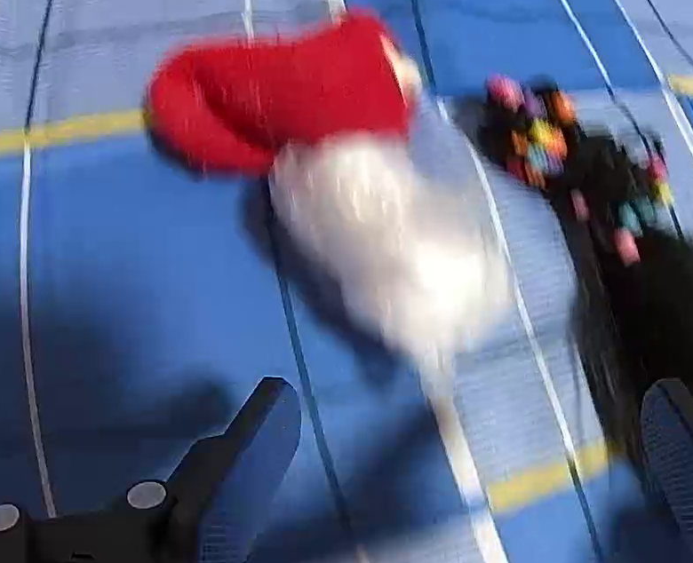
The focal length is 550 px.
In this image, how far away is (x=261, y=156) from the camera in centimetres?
18.2

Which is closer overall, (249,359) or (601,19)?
(249,359)

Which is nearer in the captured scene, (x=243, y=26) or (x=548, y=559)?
(x=548, y=559)

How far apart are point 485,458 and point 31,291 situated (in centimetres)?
16.4

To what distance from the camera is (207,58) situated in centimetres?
17.7

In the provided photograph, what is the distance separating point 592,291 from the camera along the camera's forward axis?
0.638 ft

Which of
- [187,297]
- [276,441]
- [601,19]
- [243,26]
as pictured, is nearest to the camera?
[276,441]

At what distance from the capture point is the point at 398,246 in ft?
0.478

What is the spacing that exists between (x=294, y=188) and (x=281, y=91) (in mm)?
36

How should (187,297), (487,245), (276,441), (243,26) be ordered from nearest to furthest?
1. (276,441)
2. (487,245)
3. (187,297)
4. (243,26)

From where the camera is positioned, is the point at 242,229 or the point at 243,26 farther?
the point at 243,26

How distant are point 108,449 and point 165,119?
0.365 ft

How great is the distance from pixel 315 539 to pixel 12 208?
15.4cm

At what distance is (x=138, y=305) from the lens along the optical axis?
17.4 centimetres

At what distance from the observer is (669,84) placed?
24.6 cm

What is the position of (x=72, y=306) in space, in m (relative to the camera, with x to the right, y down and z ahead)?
(-0.094, 0.010, 0.170)

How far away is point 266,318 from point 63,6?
6.84 inches

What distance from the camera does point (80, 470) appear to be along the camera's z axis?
0.503 feet

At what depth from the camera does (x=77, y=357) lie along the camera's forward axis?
165 mm

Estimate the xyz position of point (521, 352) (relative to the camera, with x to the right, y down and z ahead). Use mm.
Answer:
(61, 26, 185)

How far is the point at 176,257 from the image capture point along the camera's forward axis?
0.181 metres

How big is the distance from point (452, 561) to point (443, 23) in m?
0.218

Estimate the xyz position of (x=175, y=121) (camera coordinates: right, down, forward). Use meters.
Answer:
(-0.062, -0.054, 0.180)
